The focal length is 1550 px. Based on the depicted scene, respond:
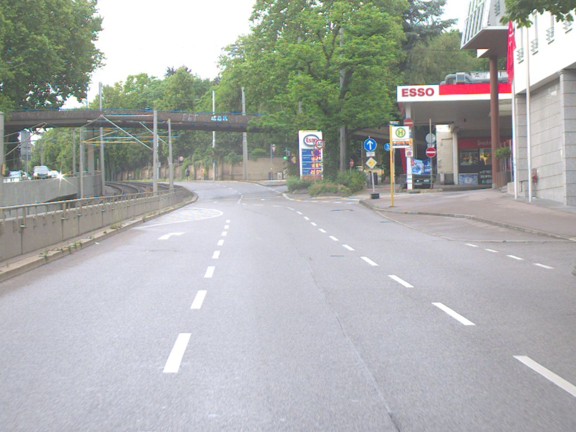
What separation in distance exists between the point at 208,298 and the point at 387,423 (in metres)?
10.0

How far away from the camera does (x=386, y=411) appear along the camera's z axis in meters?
10.1

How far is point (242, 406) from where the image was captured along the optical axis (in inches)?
402

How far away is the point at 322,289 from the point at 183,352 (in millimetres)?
7328

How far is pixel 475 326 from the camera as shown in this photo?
51.4ft

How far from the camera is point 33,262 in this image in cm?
2505

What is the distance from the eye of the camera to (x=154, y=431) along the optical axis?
922 cm

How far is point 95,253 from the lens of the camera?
29745 millimetres

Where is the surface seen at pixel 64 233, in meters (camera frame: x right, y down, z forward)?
(-4.79, 0.38, 33.31)

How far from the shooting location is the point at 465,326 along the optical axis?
15782 millimetres

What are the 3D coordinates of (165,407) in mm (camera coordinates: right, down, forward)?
(-808, 1255, 10214)

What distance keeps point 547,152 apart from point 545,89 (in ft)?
8.86

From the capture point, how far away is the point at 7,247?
1014 inches

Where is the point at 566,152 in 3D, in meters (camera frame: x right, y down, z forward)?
(10.98, -2.46, 60.75)

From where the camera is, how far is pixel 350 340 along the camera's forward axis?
14635 millimetres
